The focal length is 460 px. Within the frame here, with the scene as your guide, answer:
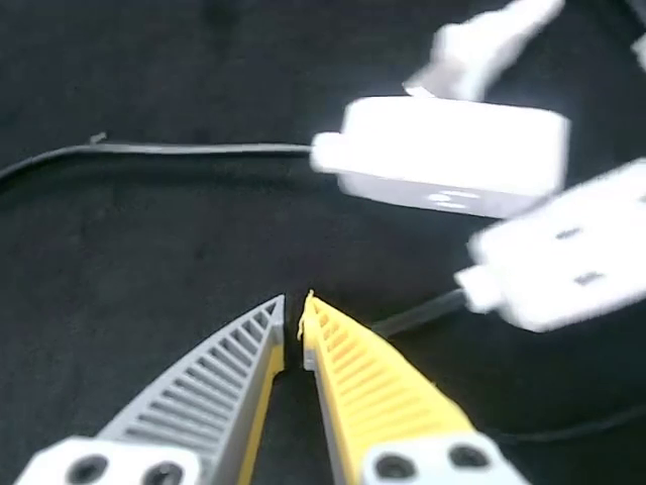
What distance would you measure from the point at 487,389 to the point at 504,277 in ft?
0.112

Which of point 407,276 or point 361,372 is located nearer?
point 361,372

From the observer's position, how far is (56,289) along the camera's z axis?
135mm

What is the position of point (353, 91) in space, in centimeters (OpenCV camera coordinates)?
(1.2, -4.3, 13.5)

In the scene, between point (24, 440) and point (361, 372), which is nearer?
point (361, 372)

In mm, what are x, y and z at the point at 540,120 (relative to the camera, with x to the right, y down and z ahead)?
(52, -26, 106)

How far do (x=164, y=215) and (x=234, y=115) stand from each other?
0.118 ft

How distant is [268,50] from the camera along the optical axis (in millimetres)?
137

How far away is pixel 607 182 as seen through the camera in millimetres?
114

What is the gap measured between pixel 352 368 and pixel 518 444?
0.062 metres

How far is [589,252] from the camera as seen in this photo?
4.40 inches

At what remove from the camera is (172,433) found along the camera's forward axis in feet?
0.262

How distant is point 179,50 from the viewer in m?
0.138

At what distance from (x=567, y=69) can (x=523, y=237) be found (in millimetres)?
56

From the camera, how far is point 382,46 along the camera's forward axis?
0.135 meters

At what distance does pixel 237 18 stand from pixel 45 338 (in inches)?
4.32

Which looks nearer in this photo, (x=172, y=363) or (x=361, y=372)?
(x=361, y=372)

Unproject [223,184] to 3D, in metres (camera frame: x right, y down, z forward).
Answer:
(-0.026, -0.015, 0.135)

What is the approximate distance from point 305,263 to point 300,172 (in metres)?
0.027

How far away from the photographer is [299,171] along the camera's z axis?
0.440ft

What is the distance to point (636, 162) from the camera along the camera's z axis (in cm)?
13.0
